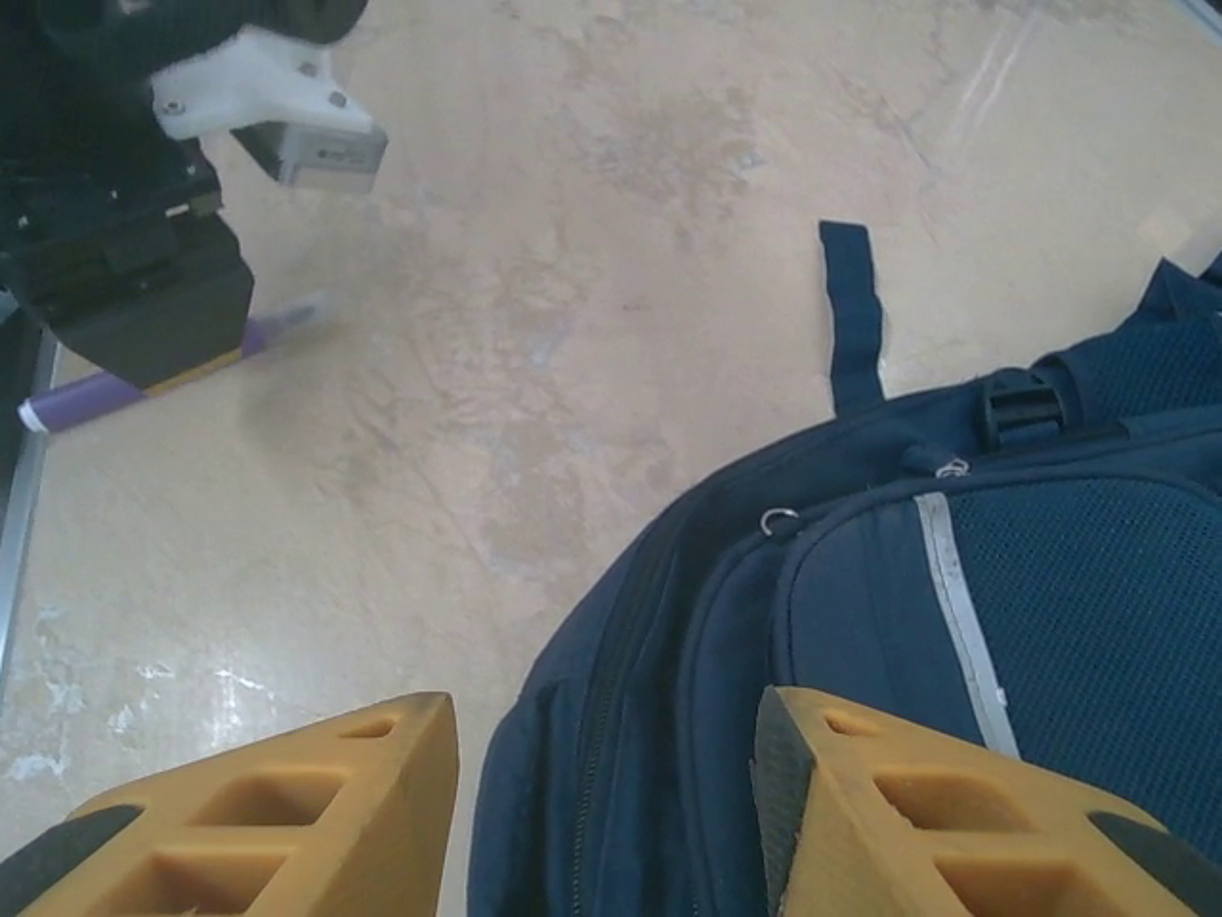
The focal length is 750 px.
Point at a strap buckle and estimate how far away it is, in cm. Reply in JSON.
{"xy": [1024, 409], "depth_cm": 28.1}
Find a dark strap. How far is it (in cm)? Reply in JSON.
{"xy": [846, 239], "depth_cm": 38.9}
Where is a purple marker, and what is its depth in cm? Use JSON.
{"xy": [96, 396], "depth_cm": 31.6}
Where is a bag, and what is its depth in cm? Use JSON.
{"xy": [982, 558], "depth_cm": 21.9}
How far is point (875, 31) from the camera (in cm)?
49.3
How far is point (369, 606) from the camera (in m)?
0.284
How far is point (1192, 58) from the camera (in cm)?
48.9
